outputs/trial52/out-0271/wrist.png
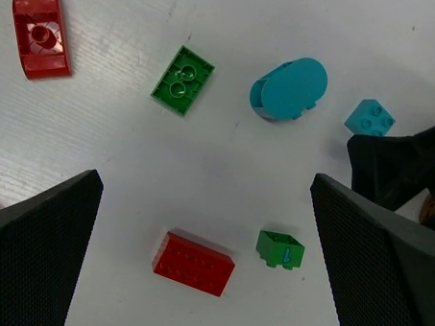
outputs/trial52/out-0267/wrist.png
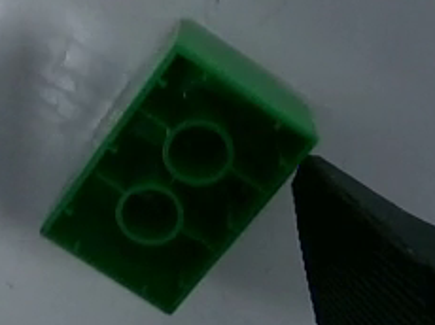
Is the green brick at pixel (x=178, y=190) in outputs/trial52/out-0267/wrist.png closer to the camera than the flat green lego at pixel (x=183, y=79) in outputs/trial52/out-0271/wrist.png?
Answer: yes
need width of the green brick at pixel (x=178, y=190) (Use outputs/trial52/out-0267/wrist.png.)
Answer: around 3.2 cm
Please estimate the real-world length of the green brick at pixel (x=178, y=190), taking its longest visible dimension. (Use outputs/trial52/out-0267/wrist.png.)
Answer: around 5.0 cm
